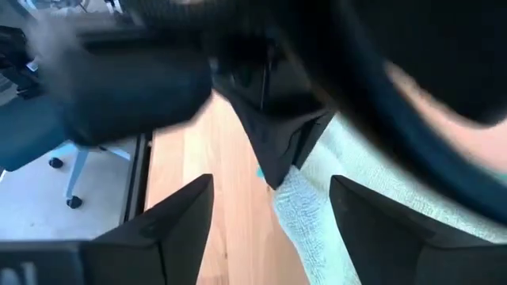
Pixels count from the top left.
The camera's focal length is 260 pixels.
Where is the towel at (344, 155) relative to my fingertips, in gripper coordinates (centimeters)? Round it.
You'd move 8 cm to the right, 5 cm down and 15 cm forward.
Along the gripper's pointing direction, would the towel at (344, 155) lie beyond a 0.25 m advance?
No
